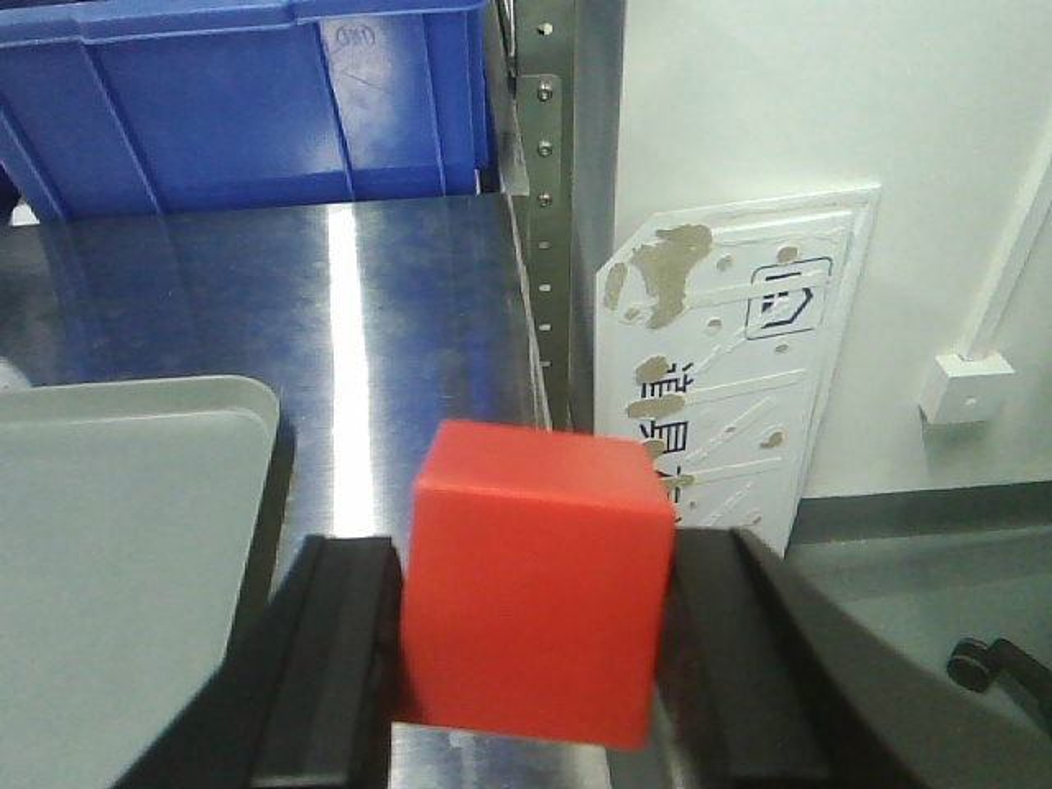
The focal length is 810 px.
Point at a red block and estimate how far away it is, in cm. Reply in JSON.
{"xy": [543, 541], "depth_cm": 9.8}
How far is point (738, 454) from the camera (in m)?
1.06
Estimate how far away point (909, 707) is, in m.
0.07
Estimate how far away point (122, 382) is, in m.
0.39
